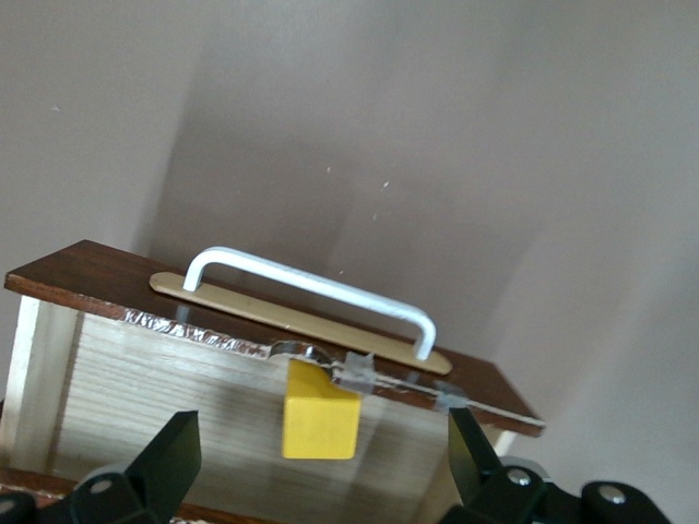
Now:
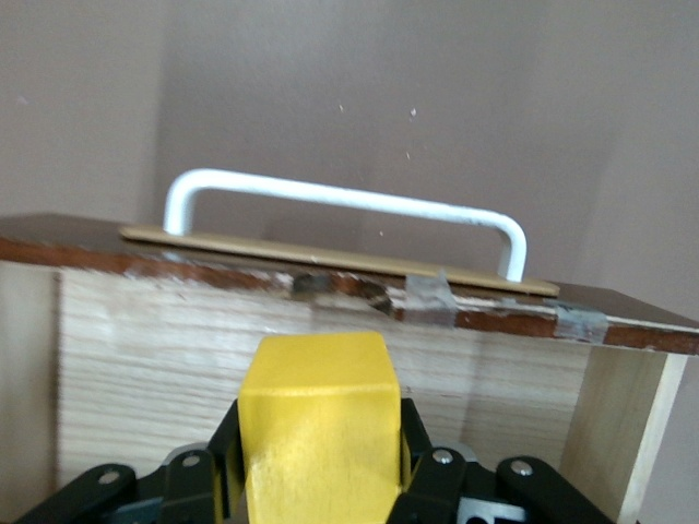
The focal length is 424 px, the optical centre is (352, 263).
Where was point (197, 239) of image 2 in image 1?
[205, 299]
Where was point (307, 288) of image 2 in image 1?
[278, 350]
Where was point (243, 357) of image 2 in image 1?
[219, 370]
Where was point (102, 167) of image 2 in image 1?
[117, 177]
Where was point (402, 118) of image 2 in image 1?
[375, 187]
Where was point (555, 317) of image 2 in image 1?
[436, 397]
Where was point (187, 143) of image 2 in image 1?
[194, 172]
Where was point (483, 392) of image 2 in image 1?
[389, 419]
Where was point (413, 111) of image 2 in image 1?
[385, 184]
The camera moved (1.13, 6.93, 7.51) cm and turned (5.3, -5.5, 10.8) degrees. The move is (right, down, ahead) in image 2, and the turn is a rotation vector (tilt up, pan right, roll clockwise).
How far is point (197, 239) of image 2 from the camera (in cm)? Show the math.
In image 1: (205, 299)
Lens distortion: small
Without the rotation = (205, 299) rotated by (-5.3, 5.5, -10.8) degrees = (260, 360)
Shift in y = 360 - 239 = 121 px
Pixels from centre = 360 - 263 = 97 px
Depth = (focal length * move down - pixels from centre * move ahead) / shift = (424 * 6.93 - 97 * 7.51) / 121 = (2938.32 - 728.47) / 121 = 2209.85 / 121 = 18.3 cm
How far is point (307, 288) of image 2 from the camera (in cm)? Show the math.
In image 1: (278, 350)
Lens distortion: small
Without the rotation = (278, 350) rotated by (-5.3, 5.5, -10.8) degrees = (339, 399)
Shift in y = 399 - 288 = 111 px
Pixels from centre = 399 - 263 = 136 px
Depth = (focal length * move down - pixels from centre * move ahead) / shift = (424 * 6.93 - 136 * 7.51) / 111 = (2938.32 - 1021.36) / 111 = 1916.96 / 111 = 17.3 cm
